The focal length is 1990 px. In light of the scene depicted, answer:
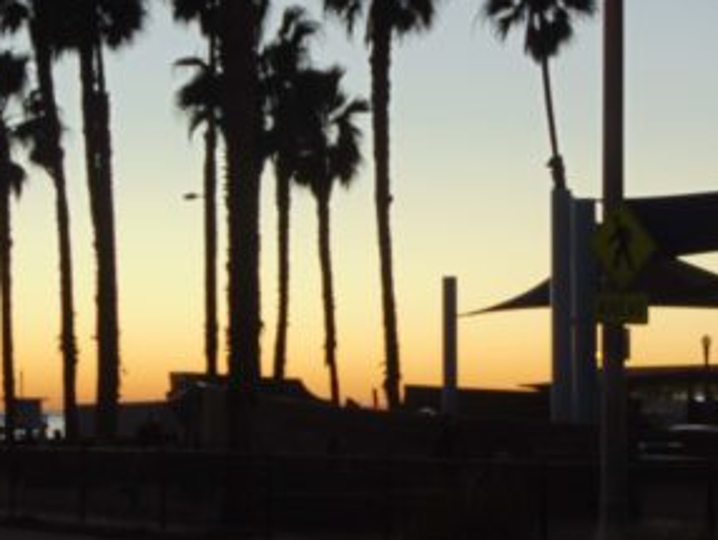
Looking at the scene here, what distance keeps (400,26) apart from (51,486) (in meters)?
25.9

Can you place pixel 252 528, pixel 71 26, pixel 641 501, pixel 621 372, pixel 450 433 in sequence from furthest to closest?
1. pixel 71 26
2. pixel 450 433
3. pixel 252 528
4. pixel 641 501
5. pixel 621 372

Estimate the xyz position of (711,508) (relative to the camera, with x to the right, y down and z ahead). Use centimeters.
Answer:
(311, 210, 1761)

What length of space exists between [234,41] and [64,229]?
27.3 meters

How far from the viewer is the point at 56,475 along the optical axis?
96.8 feet

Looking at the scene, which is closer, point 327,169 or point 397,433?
point 397,433

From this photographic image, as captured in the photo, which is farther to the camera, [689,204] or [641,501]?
[689,204]

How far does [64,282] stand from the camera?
176ft

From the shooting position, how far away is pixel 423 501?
20.4 metres

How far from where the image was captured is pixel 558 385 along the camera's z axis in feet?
120

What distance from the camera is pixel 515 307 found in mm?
42714

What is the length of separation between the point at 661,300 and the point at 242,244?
11562mm

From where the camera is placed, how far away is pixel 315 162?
66.6 metres

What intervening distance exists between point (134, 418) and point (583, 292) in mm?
39687

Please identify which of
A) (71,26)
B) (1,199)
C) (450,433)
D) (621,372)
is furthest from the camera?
(1,199)

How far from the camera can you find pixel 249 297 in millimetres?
27135

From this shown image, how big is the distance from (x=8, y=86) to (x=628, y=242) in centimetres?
4342

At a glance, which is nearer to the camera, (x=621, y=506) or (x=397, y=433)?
(x=621, y=506)

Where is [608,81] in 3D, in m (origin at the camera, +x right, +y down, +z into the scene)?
(2.18, -1.64, 17.38)

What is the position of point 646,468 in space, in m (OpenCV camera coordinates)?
(2.72, 1.87, 18.87)

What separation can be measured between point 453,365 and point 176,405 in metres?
6.94

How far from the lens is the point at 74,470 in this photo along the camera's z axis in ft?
94.3

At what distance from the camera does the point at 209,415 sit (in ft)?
109
